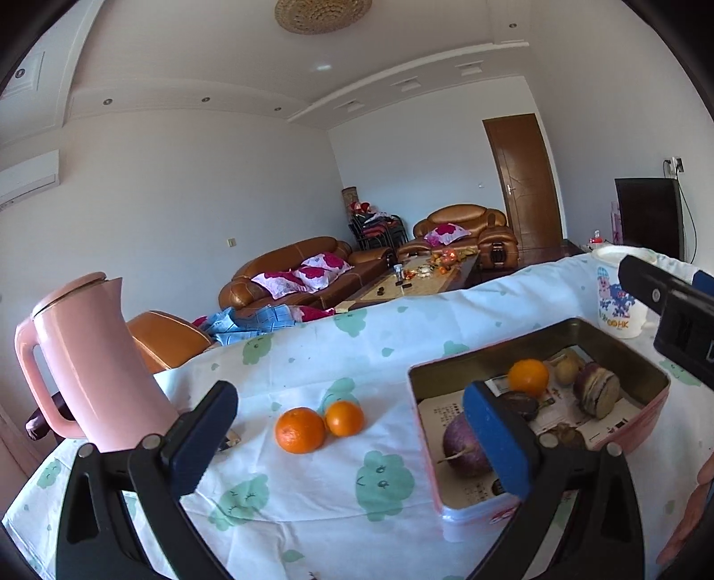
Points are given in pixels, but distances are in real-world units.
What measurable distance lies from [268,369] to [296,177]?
3881mm

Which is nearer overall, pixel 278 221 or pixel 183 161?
pixel 183 161

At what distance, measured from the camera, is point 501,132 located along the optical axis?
3.067 metres

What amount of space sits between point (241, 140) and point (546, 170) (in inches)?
171.76

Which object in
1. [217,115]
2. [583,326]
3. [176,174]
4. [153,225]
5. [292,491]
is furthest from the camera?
[217,115]

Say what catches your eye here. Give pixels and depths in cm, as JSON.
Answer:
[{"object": "tablecloth", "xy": [313, 366], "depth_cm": 32.9}]

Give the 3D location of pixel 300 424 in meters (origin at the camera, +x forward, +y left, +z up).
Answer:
(0.224, 0.043, -0.106)

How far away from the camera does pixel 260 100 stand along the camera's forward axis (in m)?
2.637

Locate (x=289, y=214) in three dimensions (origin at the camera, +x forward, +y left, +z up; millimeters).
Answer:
(3472, 800, 1213)

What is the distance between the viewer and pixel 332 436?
0.789 ft

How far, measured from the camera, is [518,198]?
3.352m

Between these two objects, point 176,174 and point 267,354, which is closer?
point 267,354

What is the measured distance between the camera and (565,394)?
0.184 m

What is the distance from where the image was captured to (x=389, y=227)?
13.154ft

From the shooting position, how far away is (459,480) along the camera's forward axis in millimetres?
154

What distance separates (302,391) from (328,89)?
405.1cm

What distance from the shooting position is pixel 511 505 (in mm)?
95
